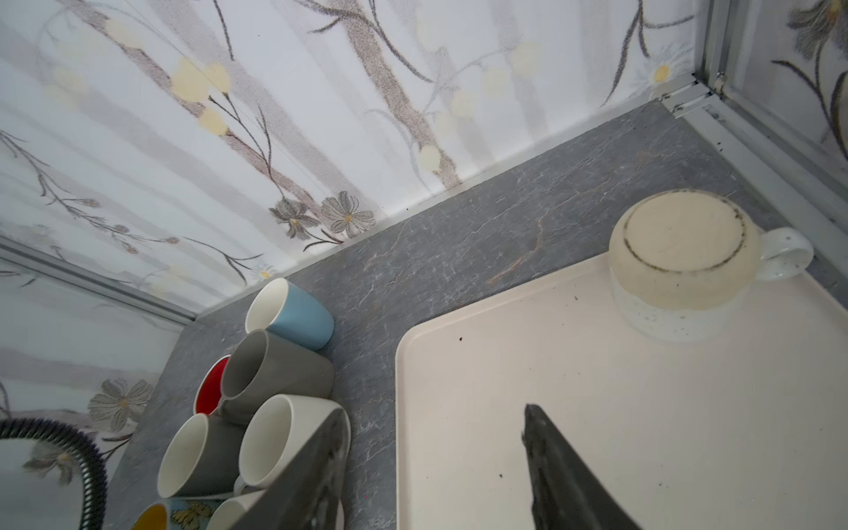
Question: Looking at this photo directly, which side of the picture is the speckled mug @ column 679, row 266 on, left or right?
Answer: right

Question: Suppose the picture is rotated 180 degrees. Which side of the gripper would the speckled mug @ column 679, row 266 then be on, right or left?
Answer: left

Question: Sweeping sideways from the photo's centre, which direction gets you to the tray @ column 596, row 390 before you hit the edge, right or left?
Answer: right

